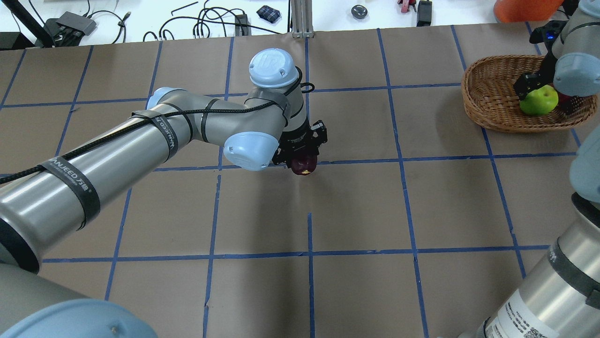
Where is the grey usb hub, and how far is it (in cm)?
(85, 26), 122.9 cm
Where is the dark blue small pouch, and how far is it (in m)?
(269, 14), 1.208 m
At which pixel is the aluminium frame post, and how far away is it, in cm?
(301, 10), 97.2 cm
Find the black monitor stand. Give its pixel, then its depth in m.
(23, 15), 1.137 m
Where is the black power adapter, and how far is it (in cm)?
(423, 16), 115.2 cm
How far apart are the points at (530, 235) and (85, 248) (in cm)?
108.8
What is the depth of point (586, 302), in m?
0.341
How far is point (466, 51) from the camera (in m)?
1.005
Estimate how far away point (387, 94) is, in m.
0.960
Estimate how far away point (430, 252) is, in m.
0.772
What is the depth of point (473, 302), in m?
0.723
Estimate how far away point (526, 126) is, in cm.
82.6
